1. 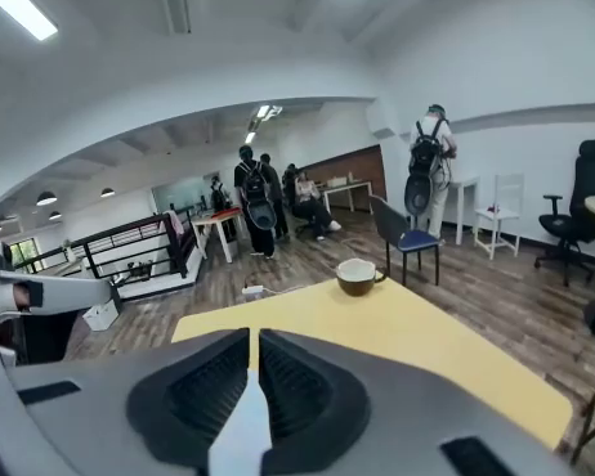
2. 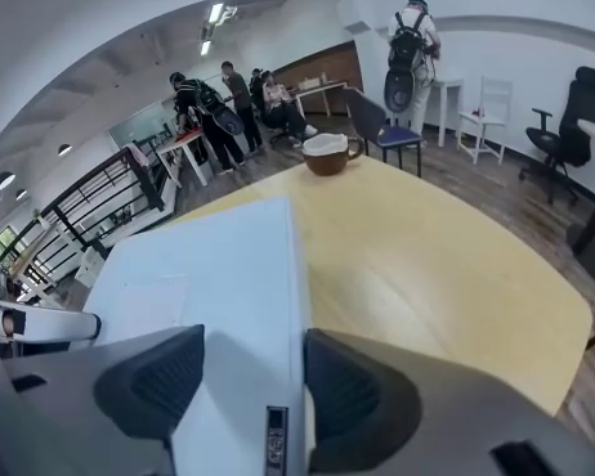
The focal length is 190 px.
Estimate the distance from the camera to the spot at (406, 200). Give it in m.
approximately 0.34 metres
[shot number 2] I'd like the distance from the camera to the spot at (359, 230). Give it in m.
approximately 0.31 metres
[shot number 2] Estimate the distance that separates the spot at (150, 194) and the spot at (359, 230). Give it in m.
approximately 2.72 metres
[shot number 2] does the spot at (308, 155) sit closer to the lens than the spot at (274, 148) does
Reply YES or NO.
YES
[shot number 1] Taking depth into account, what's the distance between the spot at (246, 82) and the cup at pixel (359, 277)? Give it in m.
approximately 2.82 metres
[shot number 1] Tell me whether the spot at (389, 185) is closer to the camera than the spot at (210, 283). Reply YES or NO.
NO
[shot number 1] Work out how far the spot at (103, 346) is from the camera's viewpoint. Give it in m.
approximately 1.19 metres
